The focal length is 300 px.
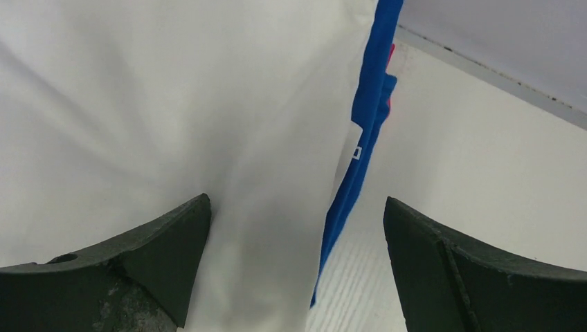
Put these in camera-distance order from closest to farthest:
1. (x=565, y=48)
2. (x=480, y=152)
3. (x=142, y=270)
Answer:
(x=142, y=270)
(x=565, y=48)
(x=480, y=152)

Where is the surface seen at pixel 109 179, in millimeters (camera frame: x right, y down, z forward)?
(-97, 5, 151)

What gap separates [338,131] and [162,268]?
0.327 ft

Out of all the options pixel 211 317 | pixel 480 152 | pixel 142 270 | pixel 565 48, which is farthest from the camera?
pixel 480 152

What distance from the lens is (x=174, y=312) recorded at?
106mm

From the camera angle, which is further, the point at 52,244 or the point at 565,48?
the point at 565,48

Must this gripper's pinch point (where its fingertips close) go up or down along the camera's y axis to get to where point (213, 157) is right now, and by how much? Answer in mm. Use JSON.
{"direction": "up", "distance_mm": 23}

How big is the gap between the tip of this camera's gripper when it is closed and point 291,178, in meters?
0.013

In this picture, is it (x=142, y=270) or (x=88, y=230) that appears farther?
(x=88, y=230)

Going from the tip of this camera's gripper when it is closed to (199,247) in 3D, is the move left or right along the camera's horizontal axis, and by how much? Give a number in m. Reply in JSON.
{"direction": "left", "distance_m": 0.043}

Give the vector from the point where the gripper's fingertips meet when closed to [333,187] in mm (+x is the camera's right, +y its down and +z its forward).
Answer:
(19, -8, 7)

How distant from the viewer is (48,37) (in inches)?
5.73

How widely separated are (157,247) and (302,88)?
0.103 meters

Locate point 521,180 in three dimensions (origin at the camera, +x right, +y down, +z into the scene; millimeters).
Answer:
(170, 9, 225)

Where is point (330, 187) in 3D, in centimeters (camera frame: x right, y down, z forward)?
(1.6, 0.9, 15.1)

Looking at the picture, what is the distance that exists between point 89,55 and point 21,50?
0.030m

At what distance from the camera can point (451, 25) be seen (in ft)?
0.652

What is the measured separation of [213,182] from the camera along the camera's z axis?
6.06 inches

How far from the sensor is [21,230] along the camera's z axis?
0.142 m

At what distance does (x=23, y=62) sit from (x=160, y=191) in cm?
8.9

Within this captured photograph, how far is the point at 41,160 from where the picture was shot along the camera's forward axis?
0.147 metres

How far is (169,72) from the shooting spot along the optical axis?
15.4 centimetres

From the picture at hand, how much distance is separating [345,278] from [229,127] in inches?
5.23

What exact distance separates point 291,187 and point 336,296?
0.107m

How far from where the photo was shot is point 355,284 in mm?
212

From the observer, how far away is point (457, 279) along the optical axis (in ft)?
0.265
